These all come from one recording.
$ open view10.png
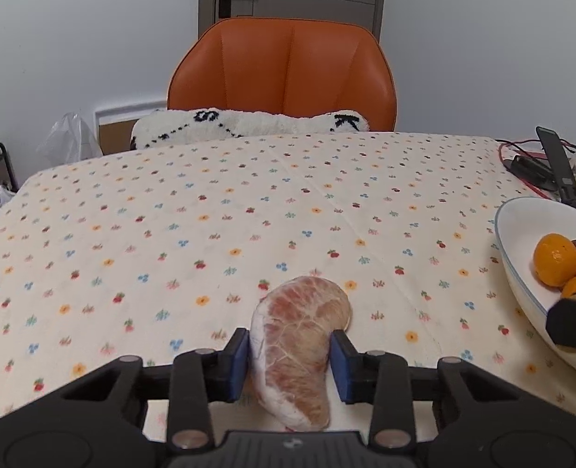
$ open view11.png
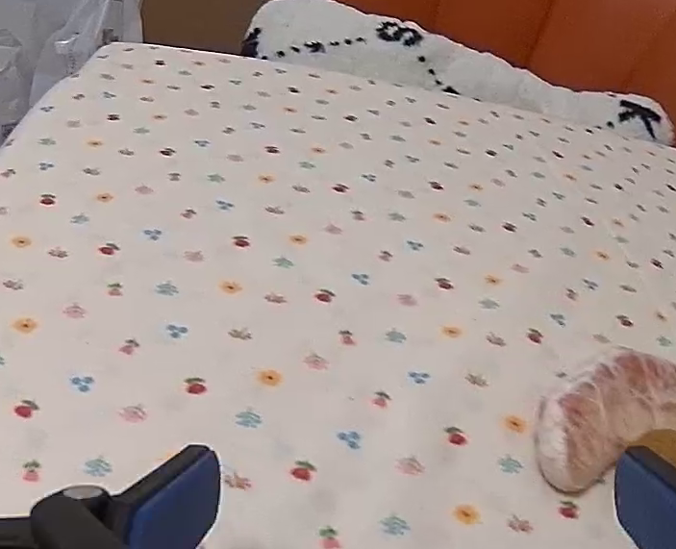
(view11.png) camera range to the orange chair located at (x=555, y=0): 787 millimeters
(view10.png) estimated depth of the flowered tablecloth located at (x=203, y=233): 244 millimeters
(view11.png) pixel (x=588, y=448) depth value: 226 millimeters
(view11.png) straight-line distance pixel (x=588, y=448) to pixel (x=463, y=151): 237 millimeters
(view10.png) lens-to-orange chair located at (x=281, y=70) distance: 705 millimeters
